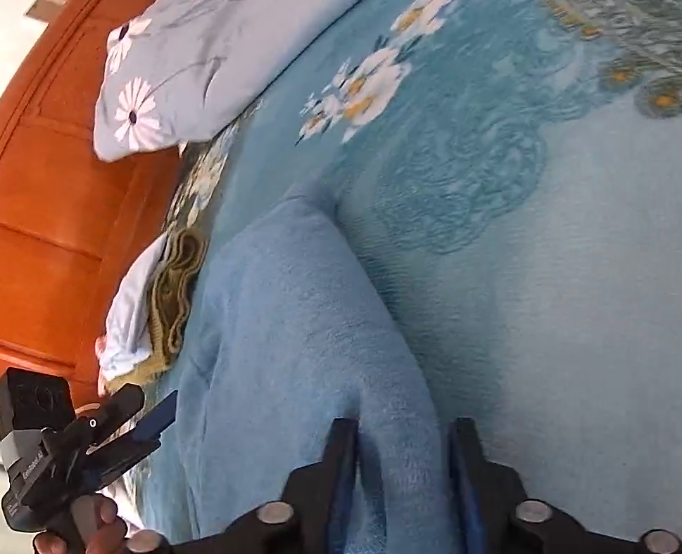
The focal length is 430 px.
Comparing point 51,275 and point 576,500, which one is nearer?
point 576,500

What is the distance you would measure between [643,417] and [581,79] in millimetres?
135

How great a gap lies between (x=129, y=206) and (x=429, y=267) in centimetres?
100.6

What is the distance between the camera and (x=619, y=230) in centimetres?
11.3

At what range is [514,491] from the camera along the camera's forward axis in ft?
0.259

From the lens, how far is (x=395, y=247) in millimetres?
213

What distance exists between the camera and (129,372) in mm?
562

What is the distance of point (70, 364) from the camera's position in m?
0.872

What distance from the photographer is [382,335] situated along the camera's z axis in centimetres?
15.2

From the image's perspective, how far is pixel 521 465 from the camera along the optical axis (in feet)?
0.373

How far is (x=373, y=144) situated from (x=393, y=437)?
0.687 feet

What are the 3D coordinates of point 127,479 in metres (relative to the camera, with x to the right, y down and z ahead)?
(-0.365, 0.318, 0.597)

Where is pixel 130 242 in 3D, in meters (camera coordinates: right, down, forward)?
(-0.528, -0.096, 0.990)

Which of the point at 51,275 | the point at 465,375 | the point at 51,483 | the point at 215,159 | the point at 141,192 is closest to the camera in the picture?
the point at 465,375

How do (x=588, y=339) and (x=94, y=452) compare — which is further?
(x=94, y=452)

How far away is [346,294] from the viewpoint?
0.176m

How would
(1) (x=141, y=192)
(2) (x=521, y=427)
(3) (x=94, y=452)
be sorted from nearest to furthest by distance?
1. (2) (x=521, y=427)
2. (3) (x=94, y=452)
3. (1) (x=141, y=192)

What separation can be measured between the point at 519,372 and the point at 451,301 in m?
0.046

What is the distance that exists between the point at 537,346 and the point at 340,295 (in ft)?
0.268

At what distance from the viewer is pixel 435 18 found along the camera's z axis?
0.898ft

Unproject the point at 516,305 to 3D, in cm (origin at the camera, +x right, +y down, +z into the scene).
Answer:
(6.0, 0.9, 13.8)

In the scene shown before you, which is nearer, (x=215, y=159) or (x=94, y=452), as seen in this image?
(x=94, y=452)

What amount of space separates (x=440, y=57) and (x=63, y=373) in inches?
39.87
